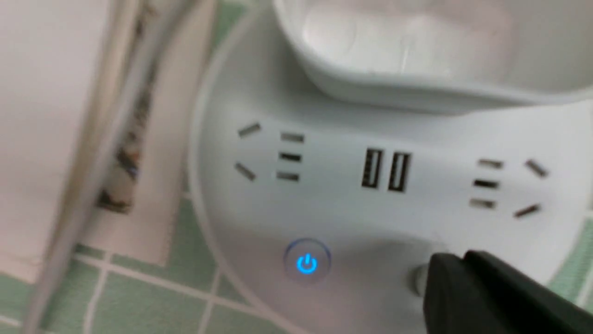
<question>Please compare the surface at x=169, y=179 and the surface at x=455, y=67 and say which is nearer to the camera.
Options: the surface at x=169, y=179 | the surface at x=455, y=67</question>
<answer>the surface at x=455, y=67</answer>
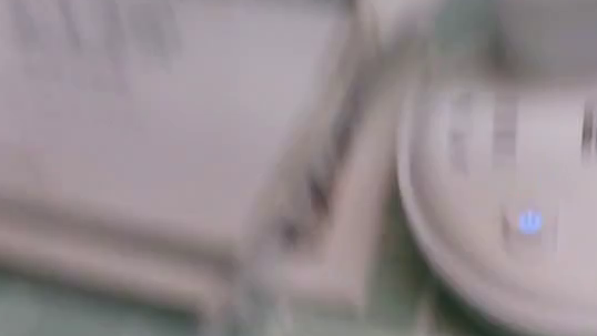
<question>Please compare the surface at x=292, y=248 and the surface at x=572, y=296 and say which is nearer to the camera.
Options: the surface at x=292, y=248 | the surface at x=572, y=296</question>
<answer>the surface at x=572, y=296</answer>
